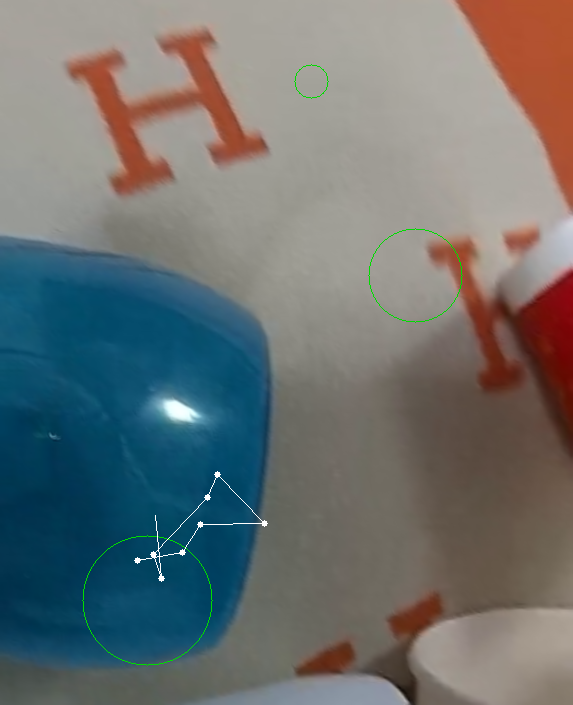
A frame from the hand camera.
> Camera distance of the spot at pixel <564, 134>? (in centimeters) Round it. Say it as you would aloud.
Twenty-two centimetres.
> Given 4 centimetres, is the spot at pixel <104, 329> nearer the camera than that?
No.
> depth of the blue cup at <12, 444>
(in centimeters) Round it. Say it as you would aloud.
Eight centimetres.
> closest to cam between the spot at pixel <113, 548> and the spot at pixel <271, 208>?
The spot at pixel <113, 548>.
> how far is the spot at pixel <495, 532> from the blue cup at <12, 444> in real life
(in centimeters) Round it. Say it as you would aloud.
Fifteen centimetres.
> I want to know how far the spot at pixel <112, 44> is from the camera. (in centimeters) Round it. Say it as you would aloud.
Eighteen centimetres.
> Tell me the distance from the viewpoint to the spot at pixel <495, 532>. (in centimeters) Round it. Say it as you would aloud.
Eighteen centimetres.
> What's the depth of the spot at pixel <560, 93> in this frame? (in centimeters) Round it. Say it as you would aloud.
Twenty-three centimetres.
